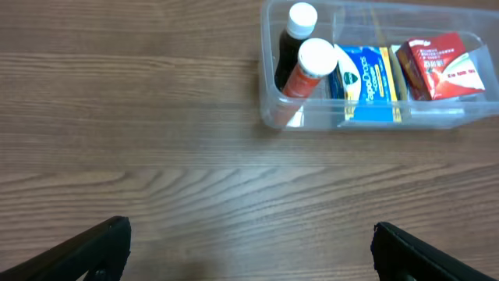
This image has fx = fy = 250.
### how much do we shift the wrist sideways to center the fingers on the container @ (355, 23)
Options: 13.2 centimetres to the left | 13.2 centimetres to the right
13.2 centimetres to the right

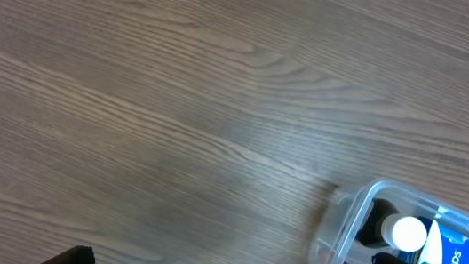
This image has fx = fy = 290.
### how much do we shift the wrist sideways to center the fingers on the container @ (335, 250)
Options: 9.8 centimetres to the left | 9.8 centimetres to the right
9.8 centimetres to the right

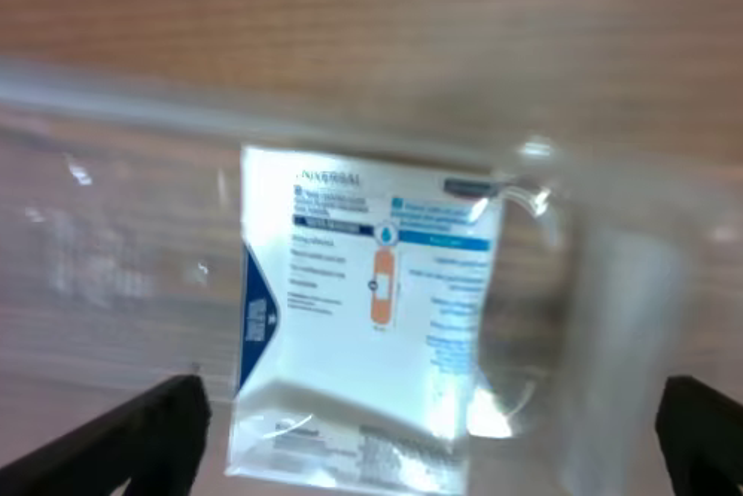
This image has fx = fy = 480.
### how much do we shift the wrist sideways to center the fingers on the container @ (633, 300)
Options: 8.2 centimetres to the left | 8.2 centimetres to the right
8.2 centimetres to the right

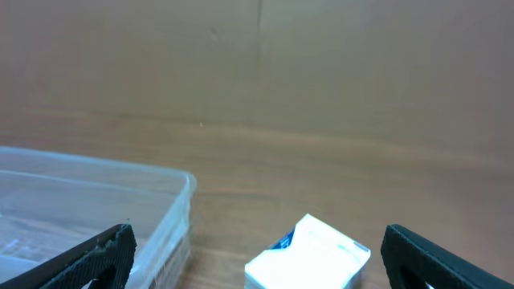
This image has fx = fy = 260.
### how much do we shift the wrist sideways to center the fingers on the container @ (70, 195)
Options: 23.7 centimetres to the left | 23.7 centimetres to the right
23.7 centimetres to the left

